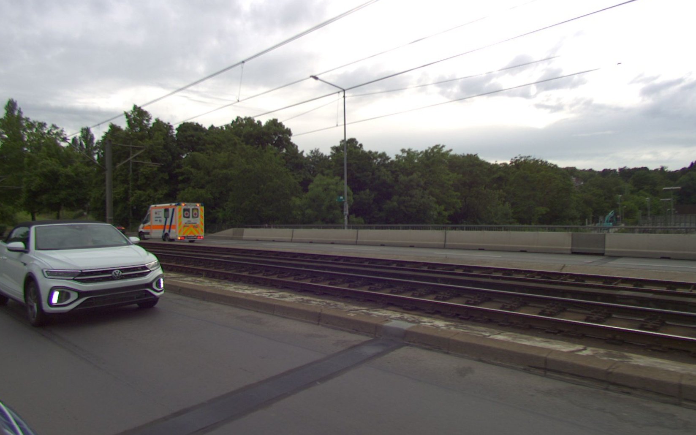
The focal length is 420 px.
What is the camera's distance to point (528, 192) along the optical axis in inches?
2911

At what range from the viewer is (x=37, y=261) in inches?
268

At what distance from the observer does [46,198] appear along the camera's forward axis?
55652 mm

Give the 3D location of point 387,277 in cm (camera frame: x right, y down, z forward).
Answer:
(100, 150, 1082)

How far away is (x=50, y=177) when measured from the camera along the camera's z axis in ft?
182

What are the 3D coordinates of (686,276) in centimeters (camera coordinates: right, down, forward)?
(777, 133, 968)

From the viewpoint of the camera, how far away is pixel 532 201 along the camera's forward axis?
7530cm

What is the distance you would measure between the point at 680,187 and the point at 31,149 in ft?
276

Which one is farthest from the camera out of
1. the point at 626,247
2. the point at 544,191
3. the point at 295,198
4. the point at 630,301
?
the point at 544,191

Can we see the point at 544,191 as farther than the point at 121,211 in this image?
Yes

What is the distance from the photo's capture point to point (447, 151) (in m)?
53.5

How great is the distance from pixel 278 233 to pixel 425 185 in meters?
27.7

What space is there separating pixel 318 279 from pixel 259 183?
2904cm

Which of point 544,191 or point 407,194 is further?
point 544,191

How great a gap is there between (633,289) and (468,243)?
12.7 metres

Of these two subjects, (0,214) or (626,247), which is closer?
(626,247)

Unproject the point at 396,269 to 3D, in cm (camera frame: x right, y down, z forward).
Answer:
(140, 147, 1218)

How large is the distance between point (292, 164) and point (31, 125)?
137 ft

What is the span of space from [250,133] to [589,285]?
55307 mm

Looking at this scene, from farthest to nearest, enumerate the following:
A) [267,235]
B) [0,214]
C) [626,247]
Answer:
[0,214] → [267,235] → [626,247]

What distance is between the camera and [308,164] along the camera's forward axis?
6085 centimetres

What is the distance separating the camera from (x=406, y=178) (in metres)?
52.2

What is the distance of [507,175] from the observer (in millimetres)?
79002
